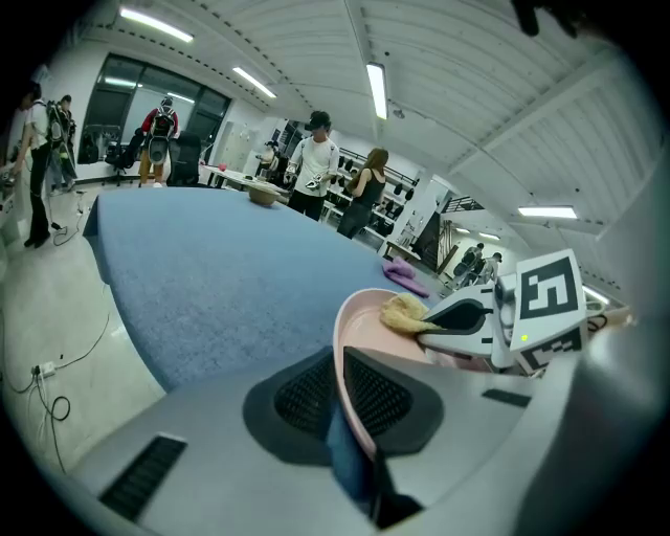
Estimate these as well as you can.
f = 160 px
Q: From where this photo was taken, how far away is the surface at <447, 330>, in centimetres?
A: 15.9 cm
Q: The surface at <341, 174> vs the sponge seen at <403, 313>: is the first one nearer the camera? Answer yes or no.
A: no
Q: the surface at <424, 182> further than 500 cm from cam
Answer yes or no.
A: no
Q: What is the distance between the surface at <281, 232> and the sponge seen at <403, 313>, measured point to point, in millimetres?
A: 290 mm
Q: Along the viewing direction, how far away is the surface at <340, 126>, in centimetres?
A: 317.1 cm
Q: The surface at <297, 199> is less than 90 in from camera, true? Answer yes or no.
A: yes
